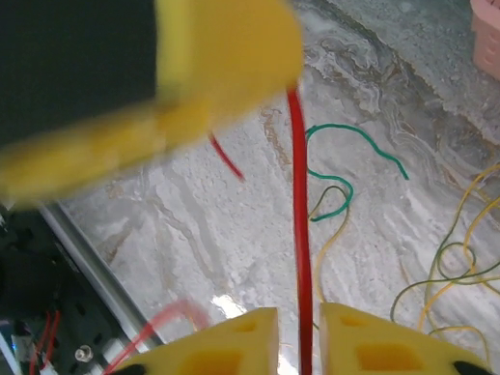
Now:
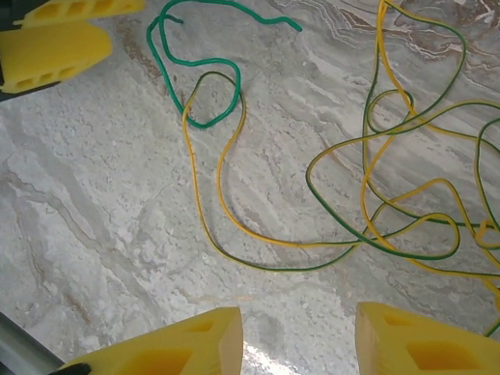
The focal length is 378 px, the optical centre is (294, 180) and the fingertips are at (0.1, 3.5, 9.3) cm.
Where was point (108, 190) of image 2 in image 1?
[230, 239]
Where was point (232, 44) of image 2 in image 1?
[349, 160]
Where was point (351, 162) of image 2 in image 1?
[417, 286]
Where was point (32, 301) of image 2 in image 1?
[157, 300]
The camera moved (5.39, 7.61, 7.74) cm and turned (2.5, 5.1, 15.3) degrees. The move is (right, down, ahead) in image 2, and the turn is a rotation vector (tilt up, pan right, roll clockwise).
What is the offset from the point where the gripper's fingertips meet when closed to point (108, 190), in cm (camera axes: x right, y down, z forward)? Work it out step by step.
In image 1: (230, 239)
Lens distortion: small
Corrected for the turn = (230, 239) rotated by (-2.5, -5.1, -15.3) degrees = (215, 277)
Disparity in x = 215 - 108 = 107 px
Pixels from centre = 215 - 294 = -79 px
Depth = (focal length * move right - pixels from centre * move ahead) / disparity = (378 * 5.39 - (-79) * 7.74) / 107 = (2037.42 - (-611.46)) / 107 = 2648.88 / 107 = 24.8 cm
Right of the camera = (x - centre x) * depth / focal length = (108 - 294) * 24.8 / 378 = -12.2 cm
Down from the camera = (y - centre y) * depth / focal length = (190 - 180) * 24.8 / 378 = 0.7 cm
Offset = (right, down, depth) - fingertips = (-12.2, 0.7, 24.8) - (0.1, 3.5, 9.3) = (-12.3, -2.8, 15.5) cm
Between the fingers? no
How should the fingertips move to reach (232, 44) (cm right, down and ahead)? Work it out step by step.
In image 1: (349, 160)
Lens distortion: small
Corrected for the turn = (349, 160) rotated by (-2.5, -5.1, -15.3) degrees = (310, 167)
Disparity in y = 167 - 44 = 123 px
Pixels from centre = 167 - 180 = -13 px
Depth = (focal length * move down - pixels from centre * move ahead) / disparity = (378 * 7.61 - (-13) * 7.74) / 123 = (2876.58 - (-100.62)) / 123 = 2977.2 / 123 = 24.2 cm
Right of the camera = (x - centre x) * depth / focal length = (232 - 294) * 24.2 / 378 = -4.0 cm
Down from the camera = (y - centre y) * depth / focal length = (44 - 180) * 24.2 / 378 = -8.7 cm
Offset = (right, down, depth) - fingertips = (-4.0, -8.7, 24.2) - (0.1, 3.5, 9.3) = (-4.1, -12.2, 14.9) cm
Between the fingers? no
